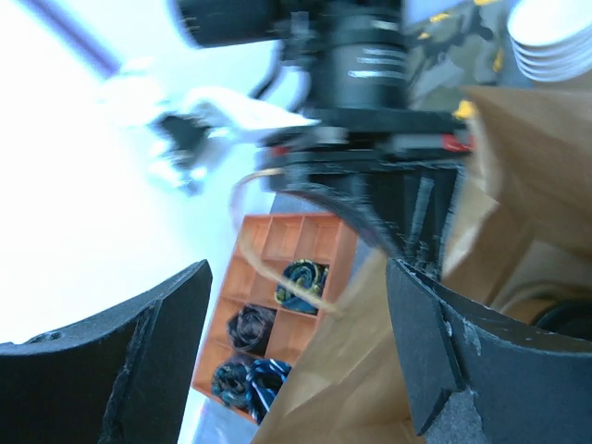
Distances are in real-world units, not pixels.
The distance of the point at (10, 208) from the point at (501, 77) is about 0.74 meters.
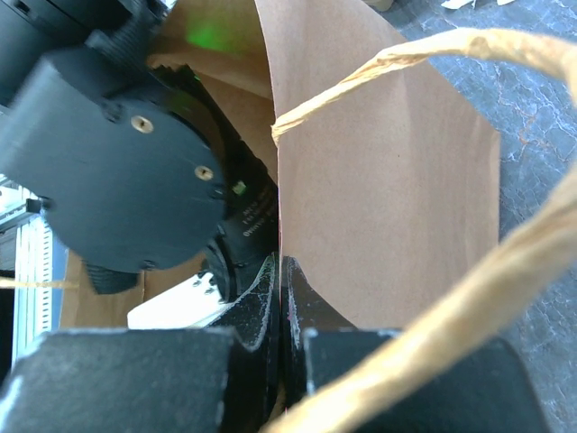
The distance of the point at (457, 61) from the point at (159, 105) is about 0.40 meters.
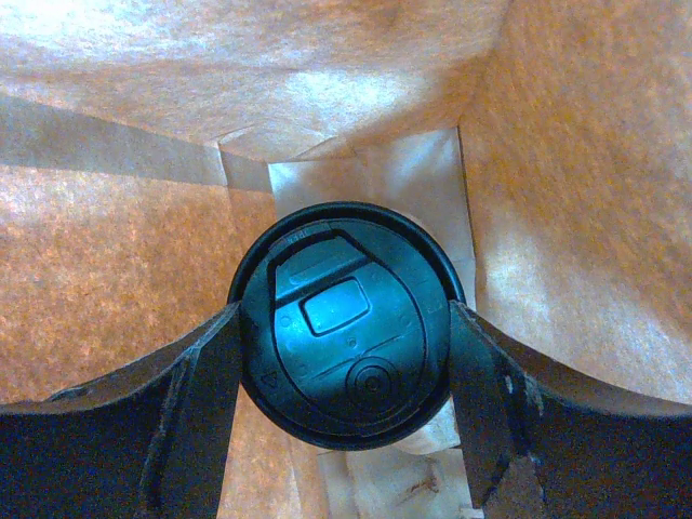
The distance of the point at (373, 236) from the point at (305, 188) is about 0.14 meters.
